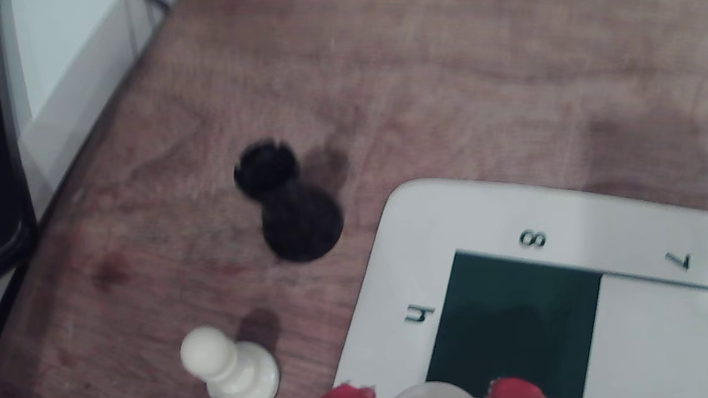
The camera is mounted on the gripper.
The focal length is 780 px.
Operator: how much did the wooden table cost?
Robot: can't tell from the photo
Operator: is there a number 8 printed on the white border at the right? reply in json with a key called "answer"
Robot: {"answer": "yes"}
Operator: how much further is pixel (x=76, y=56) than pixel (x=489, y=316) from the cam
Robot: Roughly 9.9 centimetres
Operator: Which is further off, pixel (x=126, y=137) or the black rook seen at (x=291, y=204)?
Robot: Pixel (x=126, y=137)
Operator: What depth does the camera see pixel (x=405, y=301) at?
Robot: Roughly 19.0 centimetres
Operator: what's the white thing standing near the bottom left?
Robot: it's a white pawn.
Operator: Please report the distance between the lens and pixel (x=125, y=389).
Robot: Roughly 19.7 centimetres
